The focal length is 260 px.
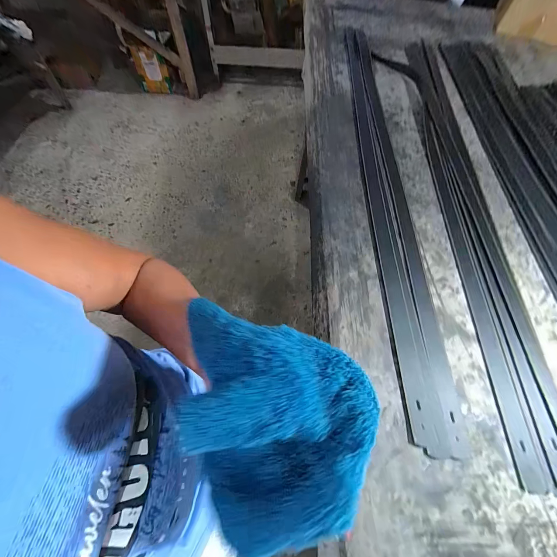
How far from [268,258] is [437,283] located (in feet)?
3.180

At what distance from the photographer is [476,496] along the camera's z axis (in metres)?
0.337

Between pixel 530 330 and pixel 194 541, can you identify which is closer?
pixel 194 541

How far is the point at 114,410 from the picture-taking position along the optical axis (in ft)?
0.754

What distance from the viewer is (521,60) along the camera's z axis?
825mm

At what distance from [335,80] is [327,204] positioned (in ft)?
1.467

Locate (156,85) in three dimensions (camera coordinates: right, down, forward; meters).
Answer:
(-0.865, -1.364, 1.833)

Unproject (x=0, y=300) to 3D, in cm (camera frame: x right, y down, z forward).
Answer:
(-18.4, 1.4, 17.1)

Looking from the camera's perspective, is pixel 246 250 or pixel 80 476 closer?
pixel 80 476

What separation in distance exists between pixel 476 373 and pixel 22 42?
2423 mm

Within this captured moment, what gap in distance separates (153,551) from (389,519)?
27.0 centimetres

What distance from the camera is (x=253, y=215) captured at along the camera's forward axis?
57.88 inches

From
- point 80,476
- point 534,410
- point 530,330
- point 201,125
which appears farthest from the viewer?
point 201,125

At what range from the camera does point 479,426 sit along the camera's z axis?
1.235 feet

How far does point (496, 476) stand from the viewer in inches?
13.76

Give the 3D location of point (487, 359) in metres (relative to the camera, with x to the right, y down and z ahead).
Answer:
(0.338, 0.131, 0.419)

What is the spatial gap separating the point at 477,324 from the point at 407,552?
1.113 ft

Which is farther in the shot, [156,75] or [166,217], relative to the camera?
[156,75]

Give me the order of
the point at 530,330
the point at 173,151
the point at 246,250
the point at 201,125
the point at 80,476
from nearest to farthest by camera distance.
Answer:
the point at 80,476, the point at 530,330, the point at 246,250, the point at 173,151, the point at 201,125

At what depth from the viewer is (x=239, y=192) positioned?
5.111ft

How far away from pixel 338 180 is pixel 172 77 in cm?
184.4

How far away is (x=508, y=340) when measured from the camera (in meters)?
0.437

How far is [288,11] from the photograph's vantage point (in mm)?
1980
